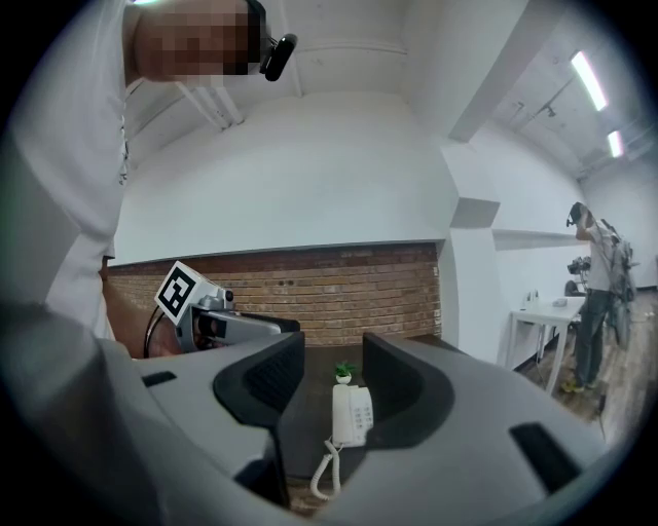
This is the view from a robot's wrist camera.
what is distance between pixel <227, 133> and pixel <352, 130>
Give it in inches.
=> Around 48.6 inches.
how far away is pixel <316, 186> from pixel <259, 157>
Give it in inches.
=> Around 22.6 inches.
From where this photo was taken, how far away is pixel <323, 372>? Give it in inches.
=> Around 25.7 inches.
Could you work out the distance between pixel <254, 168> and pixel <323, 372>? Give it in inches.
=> Around 55.7 inches.
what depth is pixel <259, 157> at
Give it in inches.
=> Around 40.9 inches.
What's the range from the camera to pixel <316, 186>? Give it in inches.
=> Around 38.5 inches.
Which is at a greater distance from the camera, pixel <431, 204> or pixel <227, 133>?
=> Pixel <227, 133>.
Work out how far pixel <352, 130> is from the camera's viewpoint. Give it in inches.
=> Around 41.1 inches.
